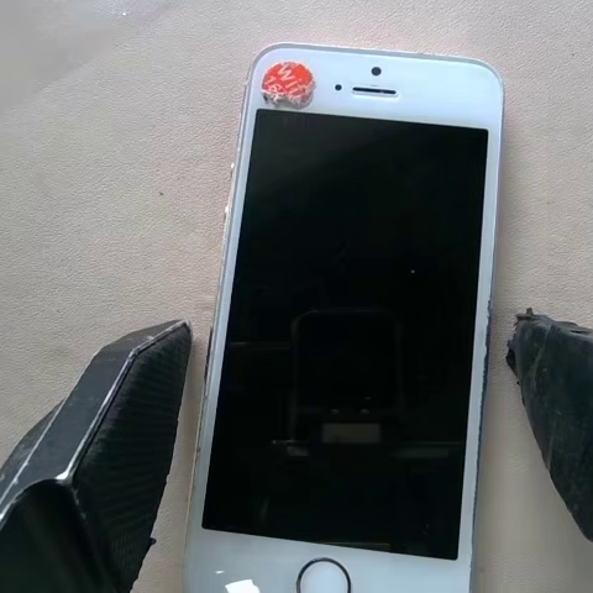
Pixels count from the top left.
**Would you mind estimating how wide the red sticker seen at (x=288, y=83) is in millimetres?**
About 11 mm, judging by the image.

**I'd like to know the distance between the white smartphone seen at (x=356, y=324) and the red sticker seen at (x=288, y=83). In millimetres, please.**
It's about 54 mm.

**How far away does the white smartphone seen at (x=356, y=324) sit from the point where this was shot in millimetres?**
About 96 mm from the camera.

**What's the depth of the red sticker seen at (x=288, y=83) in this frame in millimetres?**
The red sticker seen at (x=288, y=83) sits about 104 mm away.

